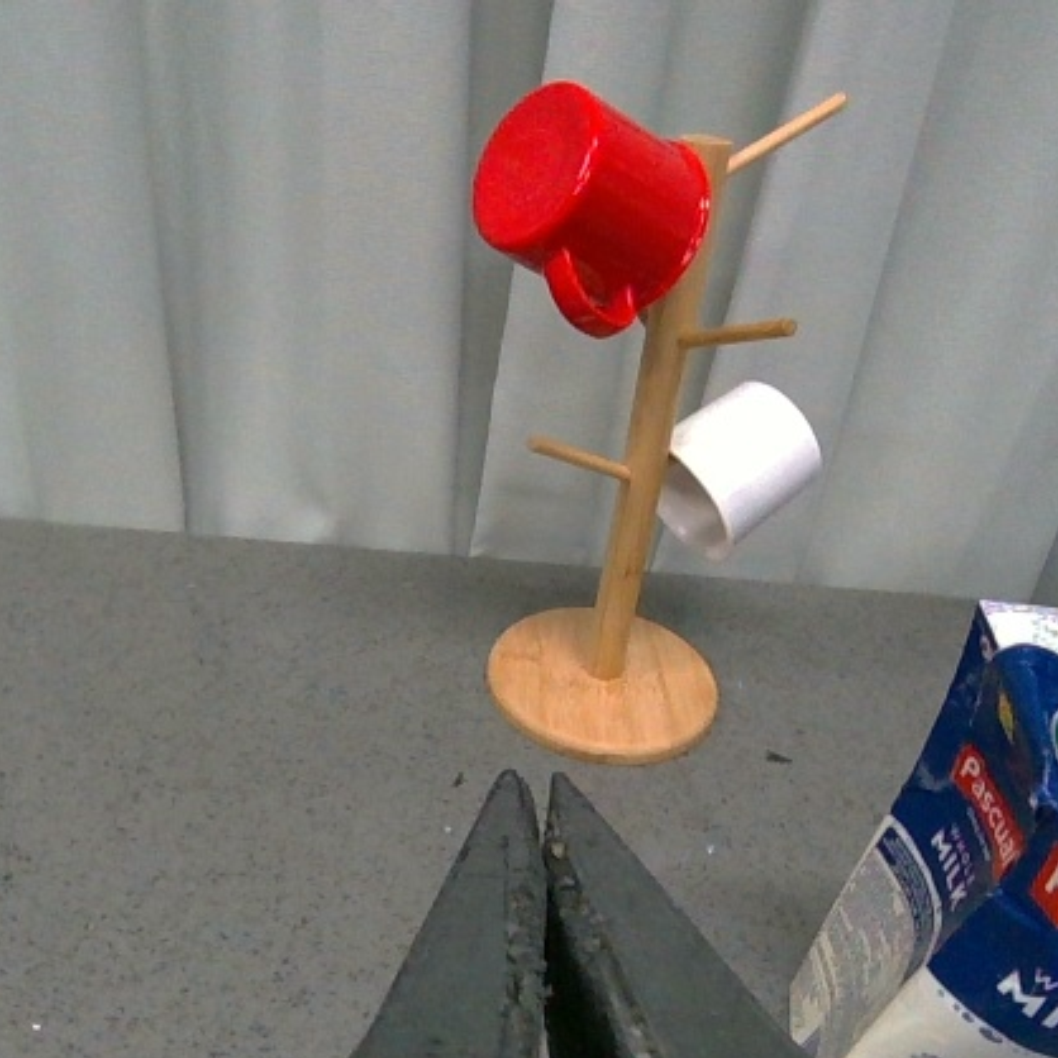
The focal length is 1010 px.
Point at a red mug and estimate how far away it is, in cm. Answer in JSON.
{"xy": [593, 196], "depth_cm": 37.0}
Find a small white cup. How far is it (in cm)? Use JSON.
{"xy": [740, 464], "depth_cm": 49.0}
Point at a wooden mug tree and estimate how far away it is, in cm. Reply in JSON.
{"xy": [621, 535], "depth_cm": 51.6}
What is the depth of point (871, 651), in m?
0.634
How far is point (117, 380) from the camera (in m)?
0.642
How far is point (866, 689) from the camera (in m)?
0.600
